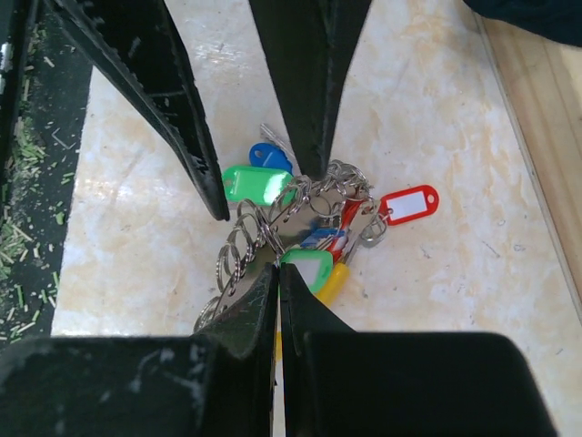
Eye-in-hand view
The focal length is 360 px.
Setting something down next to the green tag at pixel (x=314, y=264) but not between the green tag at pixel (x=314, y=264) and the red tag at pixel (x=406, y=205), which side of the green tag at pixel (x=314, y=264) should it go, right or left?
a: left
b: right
a
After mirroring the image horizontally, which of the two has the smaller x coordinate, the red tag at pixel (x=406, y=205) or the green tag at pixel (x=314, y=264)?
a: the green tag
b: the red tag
b
